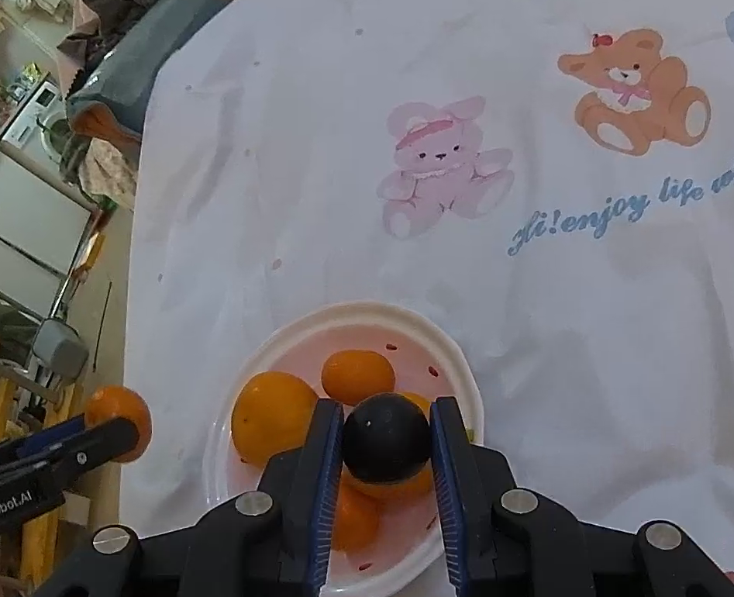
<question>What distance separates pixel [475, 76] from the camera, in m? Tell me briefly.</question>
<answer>Roughly 0.387 m.</answer>
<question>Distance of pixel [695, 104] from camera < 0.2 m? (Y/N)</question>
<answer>N.</answer>
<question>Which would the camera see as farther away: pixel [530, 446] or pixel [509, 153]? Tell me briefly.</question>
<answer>Pixel [509, 153] is more distant.</answer>
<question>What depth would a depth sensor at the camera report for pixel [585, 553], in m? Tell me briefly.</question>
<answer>0.062 m from the camera.</answer>
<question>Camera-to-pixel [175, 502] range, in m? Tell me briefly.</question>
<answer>Looks like 0.324 m.</answer>
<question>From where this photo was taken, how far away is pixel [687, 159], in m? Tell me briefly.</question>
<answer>It's about 0.239 m away.</answer>
